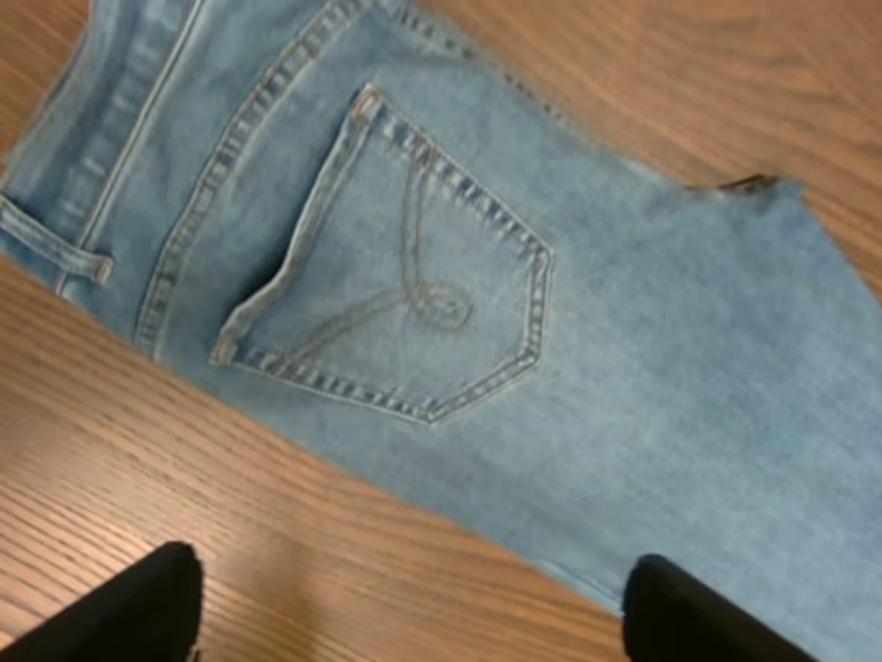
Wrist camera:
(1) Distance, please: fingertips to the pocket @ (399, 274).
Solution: About 23.9 centimetres.
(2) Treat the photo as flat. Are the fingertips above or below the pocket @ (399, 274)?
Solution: Below.
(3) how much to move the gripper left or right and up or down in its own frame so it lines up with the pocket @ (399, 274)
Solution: Left by 0.9 centimetres, down by 3.4 centimetres.
